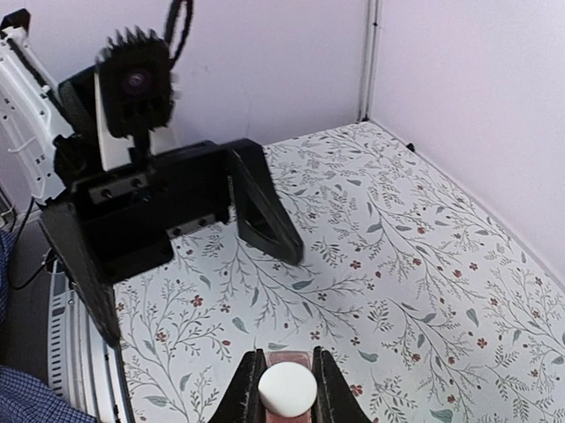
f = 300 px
1. From where the camera is, is the spot at x=247, y=99 the more distant one compared to the spot at x=226, y=285?
(1) No
(2) Yes
(2)
2. Tell me the distance from the viewpoint to the spot at x=433, y=366.
(1) 58.7 centimetres
(2) 18.4 centimetres
(3) 32.9 centimetres
(4) 10.3 centimetres
(3)
3. How far is the spot at x=249, y=256 from me, looking through this camera?
(1) 75.9 centimetres
(2) 30.3 centimetres
(3) 47.9 centimetres
(3)
4. Does the spot at x=104, y=40 lie farther from the camera than the spot at x=333, y=54?
(1) Yes
(2) No
(2)
5. How much distance separates the camera from the spot at x=252, y=116?
(1) 44.5 centimetres
(2) 73.2 centimetres
(3) 27.0 centimetres
(4) 120.4 centimetres
(2)
